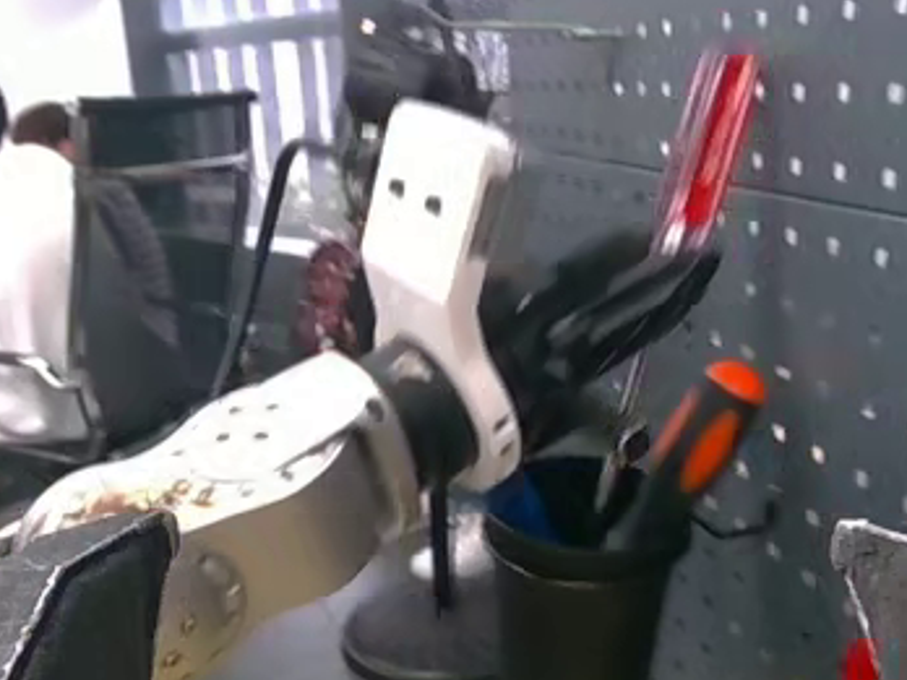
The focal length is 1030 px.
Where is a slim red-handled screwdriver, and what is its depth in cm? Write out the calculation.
Pixel: (710, 423)
Edge pixels: (633, 548), (746, 364)
Apparent size = sqrt((746 - 633)^2 + (548 - 364)^2) = 216 px
Actual size ≈ 7.5 cm
Depth = focal length * actual size / apparent size = 1030 * 7.5 / 216 = 35.8 cm
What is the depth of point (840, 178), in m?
0.32
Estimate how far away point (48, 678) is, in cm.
7.1
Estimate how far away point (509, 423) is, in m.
0.32
